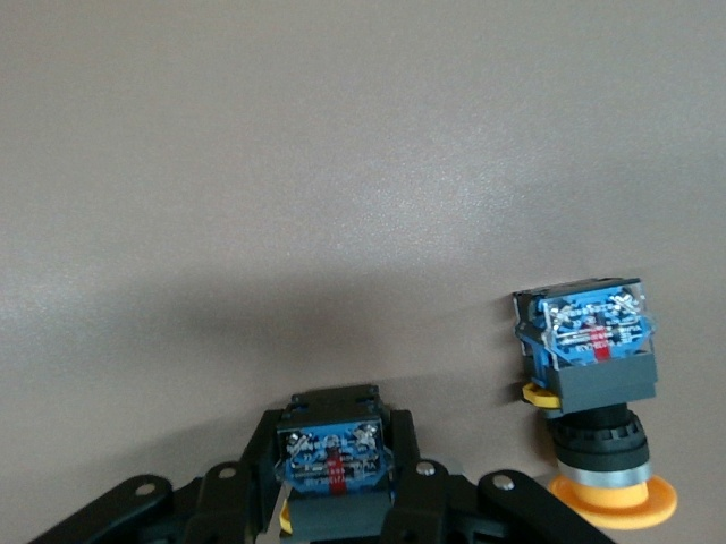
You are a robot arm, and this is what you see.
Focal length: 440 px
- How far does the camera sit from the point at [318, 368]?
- 6.4 inches
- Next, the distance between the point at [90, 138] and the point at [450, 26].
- 5.4 inches
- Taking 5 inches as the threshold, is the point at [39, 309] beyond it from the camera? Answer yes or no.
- yes
